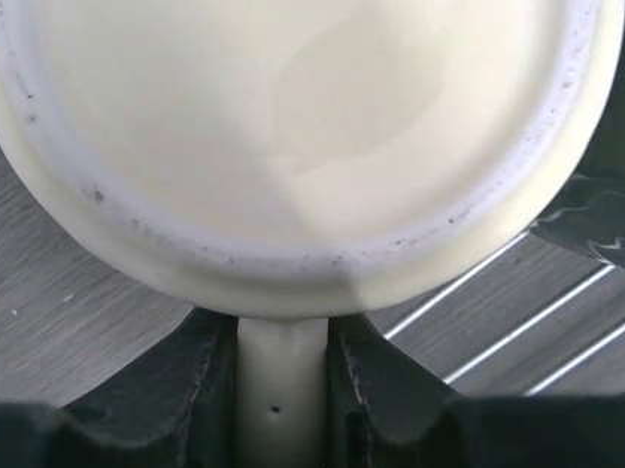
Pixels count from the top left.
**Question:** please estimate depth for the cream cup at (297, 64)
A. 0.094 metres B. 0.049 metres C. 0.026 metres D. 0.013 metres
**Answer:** A

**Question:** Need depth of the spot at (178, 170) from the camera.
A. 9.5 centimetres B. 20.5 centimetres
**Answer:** A

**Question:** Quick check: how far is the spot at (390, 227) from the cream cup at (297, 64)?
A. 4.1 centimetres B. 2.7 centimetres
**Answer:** B

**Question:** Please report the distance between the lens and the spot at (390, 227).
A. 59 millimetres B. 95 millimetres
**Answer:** B

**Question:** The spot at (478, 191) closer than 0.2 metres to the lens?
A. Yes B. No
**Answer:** A

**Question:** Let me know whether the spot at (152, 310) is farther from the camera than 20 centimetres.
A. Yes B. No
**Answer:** A

